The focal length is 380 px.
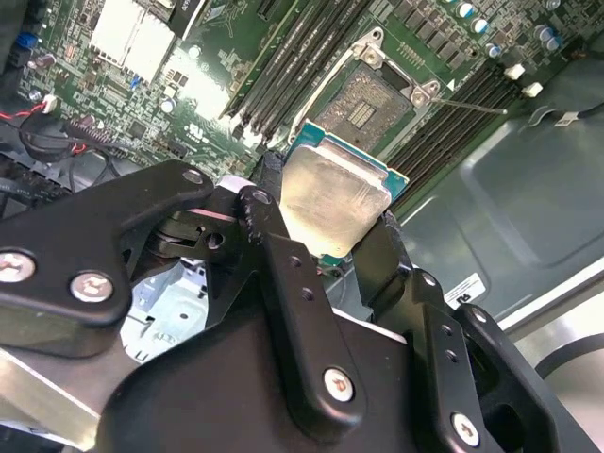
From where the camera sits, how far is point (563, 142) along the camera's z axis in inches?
9.16

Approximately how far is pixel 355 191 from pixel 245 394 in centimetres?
9.3

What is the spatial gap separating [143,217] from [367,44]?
0.22 metres

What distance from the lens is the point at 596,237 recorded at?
0.594 ft

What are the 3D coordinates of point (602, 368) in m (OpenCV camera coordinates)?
(0.247, 0.118, 0.303)

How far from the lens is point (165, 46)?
249mm

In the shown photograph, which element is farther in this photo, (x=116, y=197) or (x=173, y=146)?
(x=173, y=146)

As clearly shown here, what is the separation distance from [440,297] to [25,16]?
29.8cm

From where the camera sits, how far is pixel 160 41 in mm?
247

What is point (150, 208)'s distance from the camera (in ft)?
0.28

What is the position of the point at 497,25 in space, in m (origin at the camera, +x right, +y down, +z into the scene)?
(0.130, -0.131, 0.244)

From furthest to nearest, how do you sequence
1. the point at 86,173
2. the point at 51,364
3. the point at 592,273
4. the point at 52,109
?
the point at 86,173 → the point at 52,109 → the point at 592,273 → the point at 51,364

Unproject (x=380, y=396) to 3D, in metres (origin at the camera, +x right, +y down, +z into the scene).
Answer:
(0.016, 0.034, 0.073)

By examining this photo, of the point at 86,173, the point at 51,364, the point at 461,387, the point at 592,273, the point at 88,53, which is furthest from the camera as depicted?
the point at 86,173

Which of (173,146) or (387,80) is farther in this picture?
(173,146)

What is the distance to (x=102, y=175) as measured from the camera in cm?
30.4

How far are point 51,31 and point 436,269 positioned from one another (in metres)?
0.31

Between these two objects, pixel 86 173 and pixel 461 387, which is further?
pixel 86 173

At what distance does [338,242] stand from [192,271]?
164mm

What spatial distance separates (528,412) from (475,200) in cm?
20.6

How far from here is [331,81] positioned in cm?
26.6

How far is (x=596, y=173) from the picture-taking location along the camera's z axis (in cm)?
20.3

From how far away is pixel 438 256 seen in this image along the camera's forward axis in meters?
0.27
